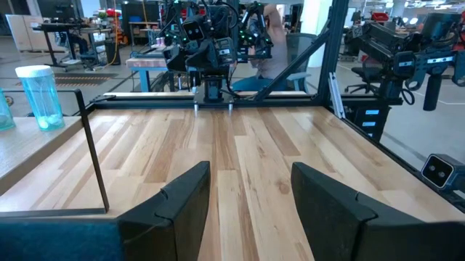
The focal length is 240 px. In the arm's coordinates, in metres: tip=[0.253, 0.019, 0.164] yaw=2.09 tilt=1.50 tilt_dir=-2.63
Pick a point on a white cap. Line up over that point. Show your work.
White cap: at (36, 71)
Where the gripper would land: below the picture
Gap right in the picture ≈ -0.198 m
Gap up in the picture ≈ 0.133 m
Picture right, in the arm's axes = (cos(yaw), sin(yaw)) = (cos(2.09), sin(2.09)) = (-0.496, 0.868)
Picture up, in the arm's axes = (-sin(yaw), cos(yaw)) = (-0.868, -0.496)
Move = gap right · picture right + gap up · picture up = -0.198 · (-0.496, 0.868) + 0.133 · (-0.868, -0.496) = (-0.017, -0.238) m
Target = tip + move = (0.253, 0.019) + (-0.017, -0.238) = (0.236, -0.219) m
Distance to move = √((-0.017)² + (-0.238)²) = 0.239 m
Lined up already (within 0.02 m)? 0.239 ≥ 0.02, so no
